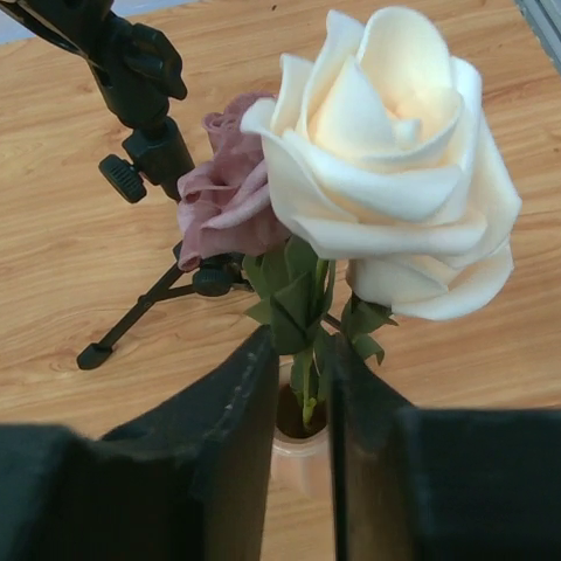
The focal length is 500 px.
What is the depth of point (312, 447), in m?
0.176
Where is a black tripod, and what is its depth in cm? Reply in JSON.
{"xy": [127, 52], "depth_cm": 16.1}
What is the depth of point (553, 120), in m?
0.392
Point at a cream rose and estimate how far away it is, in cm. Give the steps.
Pixel: (393, 192)
Opposite edges: (313, 247), (481, 87)
Apparent size = sqrt((481 - 313)^2 + (247 - 87)^2) = 232 px
Real size: about 4.5 cm
Depth = focal length * real size / apparent size = 500 * 4.5 / 232 = 9.7 cm
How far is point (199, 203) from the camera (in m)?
0.127
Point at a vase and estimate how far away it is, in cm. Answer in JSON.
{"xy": [299, 455], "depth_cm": 17.6}
